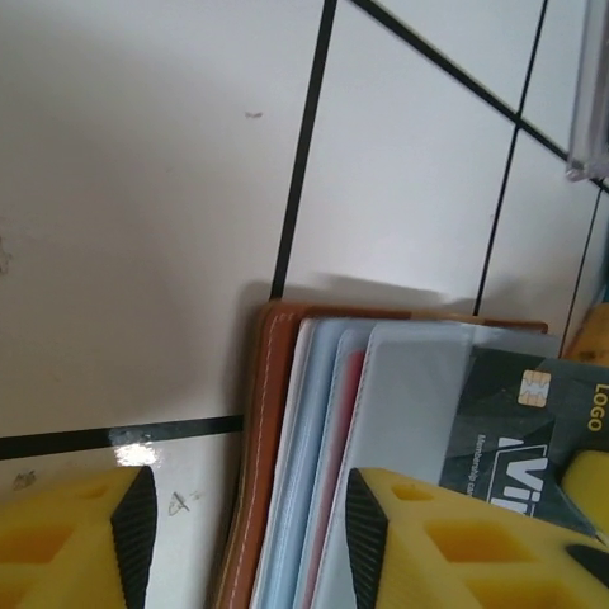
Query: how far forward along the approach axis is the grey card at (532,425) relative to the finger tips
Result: 57 mm
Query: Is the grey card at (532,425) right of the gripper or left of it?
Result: Right
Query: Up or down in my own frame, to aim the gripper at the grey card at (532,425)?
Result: Down
